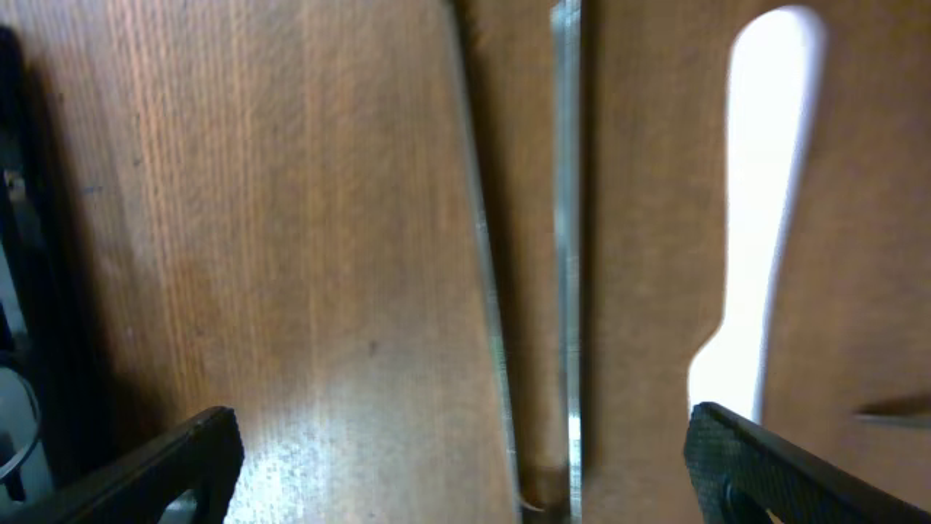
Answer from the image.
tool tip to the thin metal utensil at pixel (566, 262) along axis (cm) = 7.1
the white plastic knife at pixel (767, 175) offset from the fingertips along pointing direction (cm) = 7.3
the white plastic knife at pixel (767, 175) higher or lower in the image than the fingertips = higher
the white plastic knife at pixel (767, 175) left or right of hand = right
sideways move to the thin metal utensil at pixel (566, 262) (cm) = 3.4 to the right
